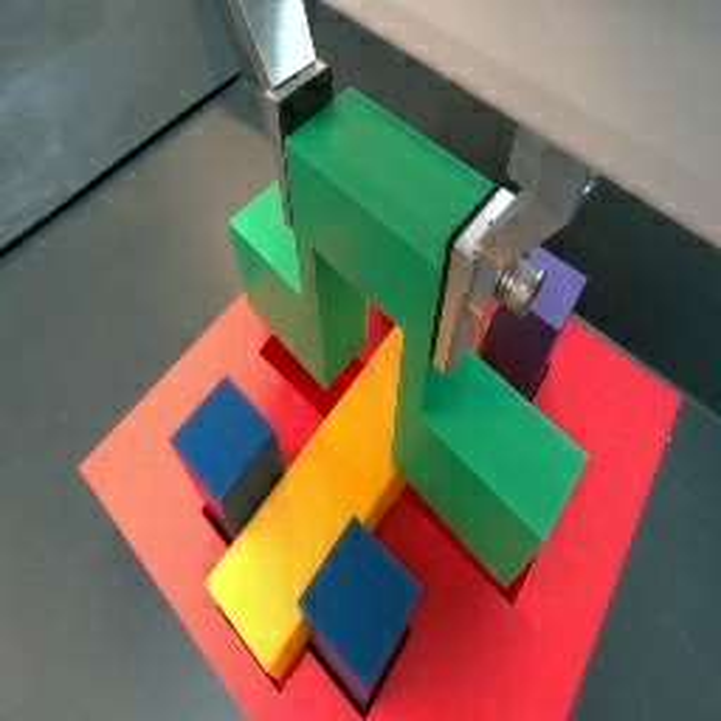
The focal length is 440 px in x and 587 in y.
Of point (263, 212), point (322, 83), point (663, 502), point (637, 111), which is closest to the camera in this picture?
point (637, 111)

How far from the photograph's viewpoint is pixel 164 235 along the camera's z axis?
0.37 meters

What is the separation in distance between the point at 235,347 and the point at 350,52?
23.8 cm

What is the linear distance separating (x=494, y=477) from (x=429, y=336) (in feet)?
0.15

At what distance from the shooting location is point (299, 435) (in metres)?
0.23

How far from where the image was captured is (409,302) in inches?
5.04

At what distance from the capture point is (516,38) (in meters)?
0.07

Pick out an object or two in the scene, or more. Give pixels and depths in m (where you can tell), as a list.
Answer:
- red board (606, 606)
- yellow bar (316, 508): 0.185 m

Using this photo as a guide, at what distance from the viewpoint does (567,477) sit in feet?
0.48

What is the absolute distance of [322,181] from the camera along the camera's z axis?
5.20 inches

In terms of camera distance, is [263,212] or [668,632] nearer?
[263,212]

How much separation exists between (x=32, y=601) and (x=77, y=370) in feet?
0.39

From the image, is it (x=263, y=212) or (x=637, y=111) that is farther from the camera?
(x=263, y=212)

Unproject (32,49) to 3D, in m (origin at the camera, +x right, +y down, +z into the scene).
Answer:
(-0.272, -0.198, 0.370)

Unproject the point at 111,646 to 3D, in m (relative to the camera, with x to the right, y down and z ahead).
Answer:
(-0.132, 0.117, 0.238)

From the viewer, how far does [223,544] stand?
20.7cm

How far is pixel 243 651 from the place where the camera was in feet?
0.61

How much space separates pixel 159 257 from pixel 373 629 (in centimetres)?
30.3
